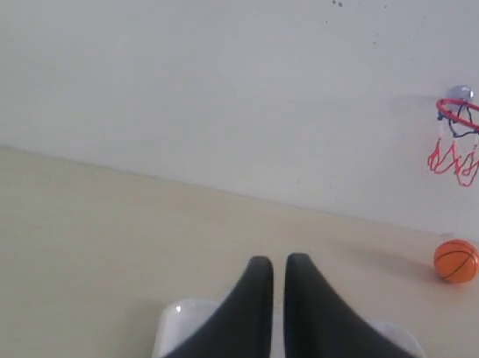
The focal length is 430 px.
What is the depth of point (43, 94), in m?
0.644
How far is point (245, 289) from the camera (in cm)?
9.3
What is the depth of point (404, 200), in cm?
71.4
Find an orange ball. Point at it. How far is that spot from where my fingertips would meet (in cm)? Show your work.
Where the fingertips would meet: pixel (285, 305), depth ≈ 12.0 cm
Orange ball: pixel (457, 262), depth ≈ 58.0 cm
Ahead = object depth − fingertip depth = 58.0 − 12.0 = 46.0 cm
Right of the fingertips ≈ 23.6 cm
Down from the fingertips ≈ 6.4 cm
Straight-line distance = √(ahead² + right² + down²) = √(46.0² + 23.6² + 6.4²) = 52.1 cm
